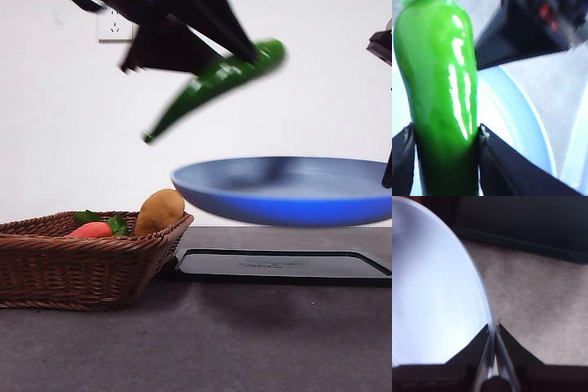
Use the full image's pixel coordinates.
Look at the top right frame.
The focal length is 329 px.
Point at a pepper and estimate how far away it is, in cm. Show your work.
Position in the image: (438, 84)
Edges: (408, 101), (477, 94)
Apparent span = sqrt((477 - 408)**2 + (101 - 94)**2) = 69 px
Physical span ~ 2.5 cm
Depth = focal length * physical span / apparent span = 329 * 2.5 / 69 = 11.9 cm
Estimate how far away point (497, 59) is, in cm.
27.0
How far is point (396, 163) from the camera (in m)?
0.09
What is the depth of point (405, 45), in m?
0.12
